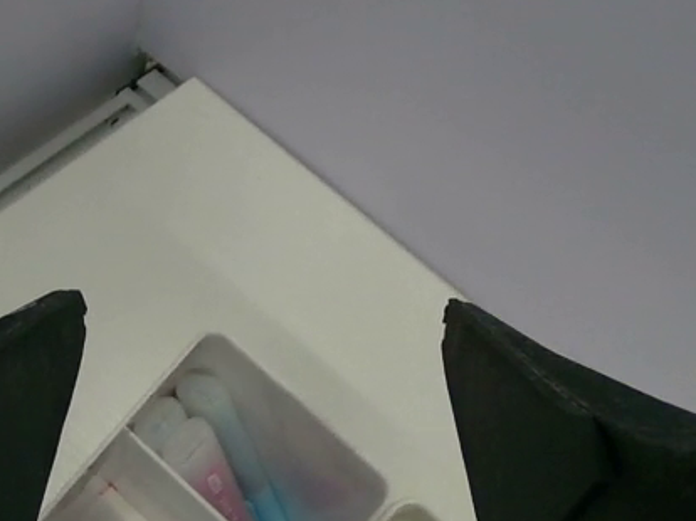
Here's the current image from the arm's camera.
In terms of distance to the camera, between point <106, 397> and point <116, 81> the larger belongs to point <116, 81>.
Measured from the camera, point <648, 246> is thirty-eight centimetres away.
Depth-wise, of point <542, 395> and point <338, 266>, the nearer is point <542, 395>.
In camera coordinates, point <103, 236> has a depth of forty centimetres.
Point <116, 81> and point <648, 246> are thirty-nine centimetres apart.
